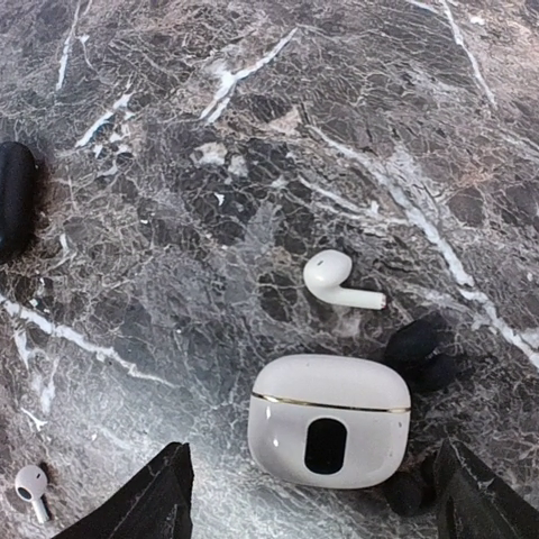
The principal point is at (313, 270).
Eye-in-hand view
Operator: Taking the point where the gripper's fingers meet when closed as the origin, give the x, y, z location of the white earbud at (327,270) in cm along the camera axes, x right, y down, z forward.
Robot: (0.5, -5.2, 3.9)
